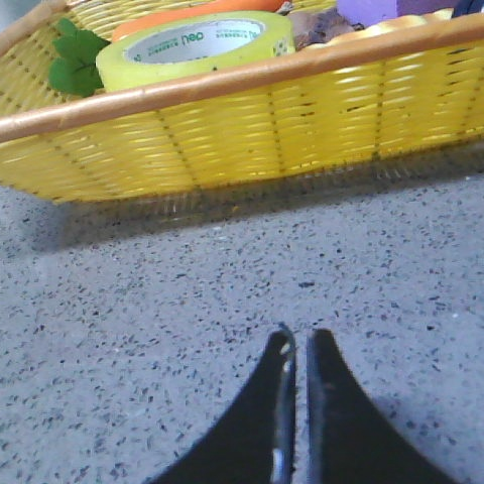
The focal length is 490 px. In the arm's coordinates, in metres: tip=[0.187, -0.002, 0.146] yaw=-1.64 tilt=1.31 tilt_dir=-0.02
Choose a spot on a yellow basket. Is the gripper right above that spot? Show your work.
Yellow basket: at (301, 121)
Going straight down, the gripper lands at: (321, 450)
Offset right in the picture: about 0.007 m (measured parallel to the ground, though from here the point appears left of the landing spot)
Offset up in the picture: about 0.120 m
Picture right, in the arm's axes = (cos(yaw), sin(yaw)) = (cos(-1.64), sin(-1.64)) = (-0.069, -0.998)
Picture up, in the arm's axes = (-sin(yaw), cos(yaw)) = (0.998, -0.069)
Move = offset right * picture right + offset up * picture up = 0.007 * (-0.069, -0.998) + 0.120 * (0.998, -0.069) = (0.119, -0.015) m
New position = tip + move = (0.187, -0.002) + (0.119, -0.015) = (0.306, -0.017) m
Distance to move = sqrt(0.119^2 + (-0.015)^2) = 0.120 m
Lined up (within 0.02 m)? 0.120 >= 0.02, so no
